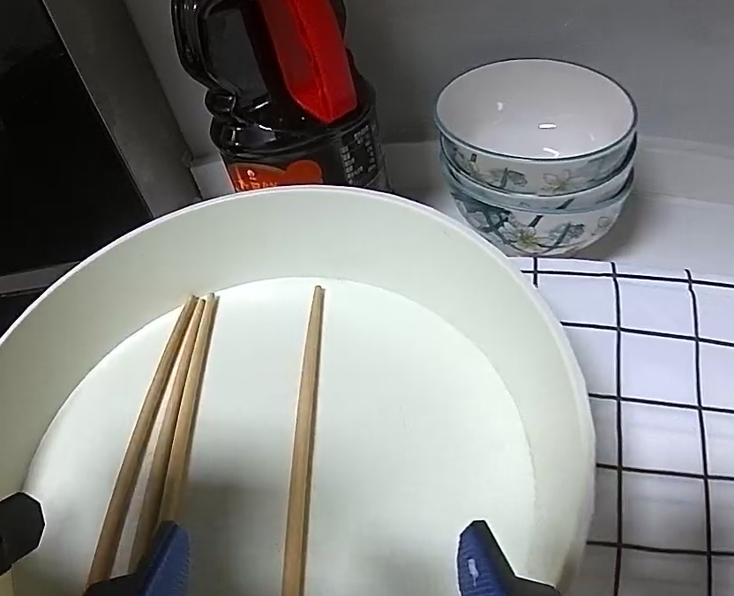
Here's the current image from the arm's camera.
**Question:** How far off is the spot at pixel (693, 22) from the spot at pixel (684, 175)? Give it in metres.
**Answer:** Straight line: 0.120 metres.

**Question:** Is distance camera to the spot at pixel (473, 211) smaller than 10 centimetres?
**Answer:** no

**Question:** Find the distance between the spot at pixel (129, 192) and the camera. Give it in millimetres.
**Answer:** The spot at pixel (129, 192) sits about 356 millimetres away.

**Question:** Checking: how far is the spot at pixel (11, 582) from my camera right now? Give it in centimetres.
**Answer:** Somewhere near 20.0 centimetres.

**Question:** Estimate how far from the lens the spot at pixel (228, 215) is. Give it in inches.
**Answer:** Close to 11.5 inches.

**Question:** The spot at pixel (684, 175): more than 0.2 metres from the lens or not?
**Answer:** yes

